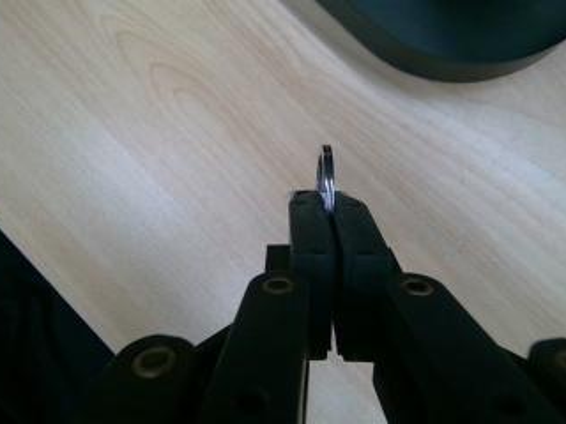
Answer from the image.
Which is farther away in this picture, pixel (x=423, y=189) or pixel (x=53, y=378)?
pixel (x=53, y=378)

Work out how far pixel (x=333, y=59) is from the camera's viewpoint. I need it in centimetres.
about 21.5 centimetres

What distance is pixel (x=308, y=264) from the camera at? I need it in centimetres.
about 7.9 centimetres

